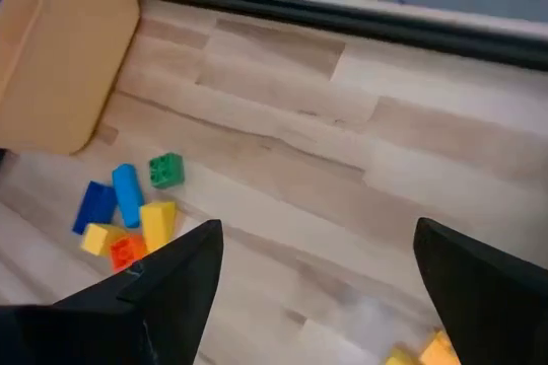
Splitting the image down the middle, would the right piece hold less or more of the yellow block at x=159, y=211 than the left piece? less
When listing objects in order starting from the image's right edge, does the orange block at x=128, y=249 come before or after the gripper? after
